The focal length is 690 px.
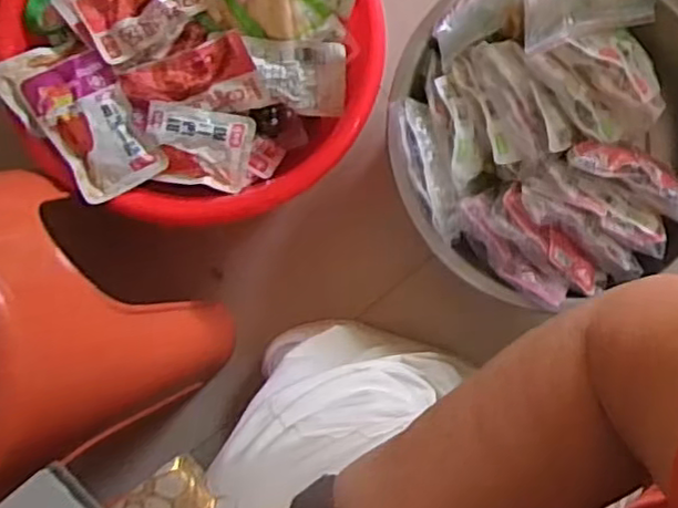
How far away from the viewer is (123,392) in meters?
0.67

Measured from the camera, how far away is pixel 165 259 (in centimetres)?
79.8

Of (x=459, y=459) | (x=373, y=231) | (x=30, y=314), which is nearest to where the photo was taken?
(x=459, y=459)

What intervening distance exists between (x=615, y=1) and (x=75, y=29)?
531 mm

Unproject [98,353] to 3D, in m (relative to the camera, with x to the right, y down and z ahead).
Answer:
(-0.182, 0.076, 0.624)

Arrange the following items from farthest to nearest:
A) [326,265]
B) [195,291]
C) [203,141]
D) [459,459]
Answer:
1. [326,265]
2. [195,291]
3. [203,141]
4. [459,459]

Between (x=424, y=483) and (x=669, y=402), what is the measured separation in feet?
0.34

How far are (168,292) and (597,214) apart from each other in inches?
18.07

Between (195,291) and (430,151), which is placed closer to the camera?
(430,151)

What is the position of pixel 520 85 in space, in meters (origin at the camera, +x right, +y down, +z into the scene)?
(0.186, -0.174, 0.686)

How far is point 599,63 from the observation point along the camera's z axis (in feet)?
2.21

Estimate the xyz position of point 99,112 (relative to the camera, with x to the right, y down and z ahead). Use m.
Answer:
(-0.211, -0.133, 0.693)

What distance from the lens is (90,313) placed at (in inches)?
23.86

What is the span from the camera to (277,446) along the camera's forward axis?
0.43 metres

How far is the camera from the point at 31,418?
59.0 cm

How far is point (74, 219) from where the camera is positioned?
2.253 feet

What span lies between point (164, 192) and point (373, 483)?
1.746ft

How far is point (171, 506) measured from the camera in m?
0.35

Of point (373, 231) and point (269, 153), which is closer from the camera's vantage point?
point (269, 153)

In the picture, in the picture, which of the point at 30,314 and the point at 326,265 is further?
the point at 326,265

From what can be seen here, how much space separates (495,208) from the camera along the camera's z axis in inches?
27.19

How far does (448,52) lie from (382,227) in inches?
16.69

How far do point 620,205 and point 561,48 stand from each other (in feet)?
0.59
